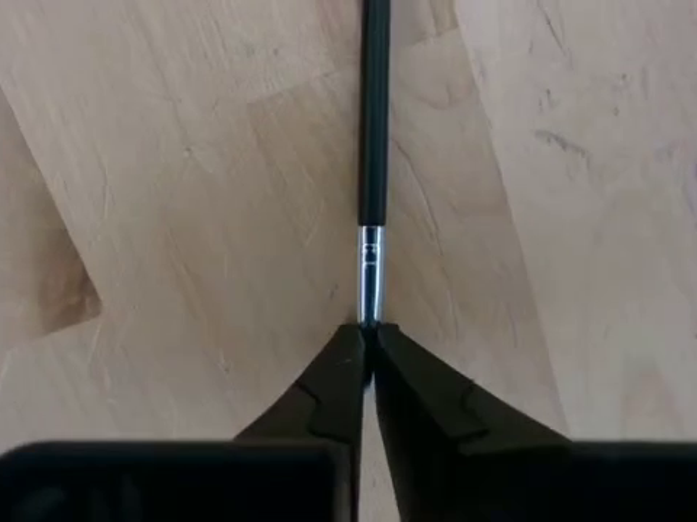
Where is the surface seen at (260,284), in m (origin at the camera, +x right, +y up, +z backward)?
(-0.017, -0.005, -0.090)

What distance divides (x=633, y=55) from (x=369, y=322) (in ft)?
0.220

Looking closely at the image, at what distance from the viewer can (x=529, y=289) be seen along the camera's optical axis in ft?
0.309

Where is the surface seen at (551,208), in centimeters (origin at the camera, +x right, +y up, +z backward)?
(3.8, 1.0, -9.1)

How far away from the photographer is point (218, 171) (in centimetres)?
8.4

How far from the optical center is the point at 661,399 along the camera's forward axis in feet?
0.336

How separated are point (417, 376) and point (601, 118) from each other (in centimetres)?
5.7

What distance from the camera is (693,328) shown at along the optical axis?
0.325 ft

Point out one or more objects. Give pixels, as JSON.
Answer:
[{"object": "thin dark brush", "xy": [373, 132]}]

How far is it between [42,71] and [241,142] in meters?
0.036

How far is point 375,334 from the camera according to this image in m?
0.095

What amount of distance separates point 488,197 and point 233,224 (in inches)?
1.87

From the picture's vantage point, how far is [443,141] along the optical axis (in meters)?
0.087

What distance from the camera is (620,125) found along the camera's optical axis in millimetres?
88

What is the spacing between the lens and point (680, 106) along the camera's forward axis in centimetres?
8.9
